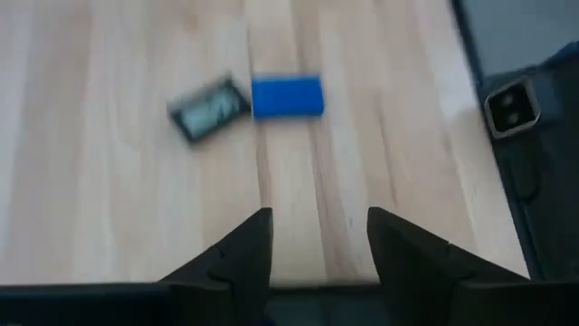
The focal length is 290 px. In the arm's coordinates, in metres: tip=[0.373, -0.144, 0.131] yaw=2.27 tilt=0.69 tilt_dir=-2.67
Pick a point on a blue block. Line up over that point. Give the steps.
Blue block: at (288, 96)
Going straight down, the gripper lands at: (276, 242)
Offset right in the picture ≈ 0.007 m
Offset up in the picture ≈ 0.121 m
Picture right, in the arm's axes = (cos(yaw), sin(yaw)) = (cos(2.27), sin(2.27)) = (-0.644, 0.765)
Picture up, in the arm's axes = (-sin(yaw), cos(yaw)) = (-0.765, -0.644)
Move = offset right × picture right + offset up × picture up = 0.007 × (-0.644, 0.765) + 0.121 × (-0.765, -0.644) = (-0.097, -0.073) m
Target = tip + move = (0.373, -0.144) + (-0.097, -0.073) = (0.276, -0.217) m
Length of the move = √((-0.097)² + (-0.073)²) = 0.121 m
Lined up before moving (within 0.02 m)? 0.121 ≥ 0.02, so no
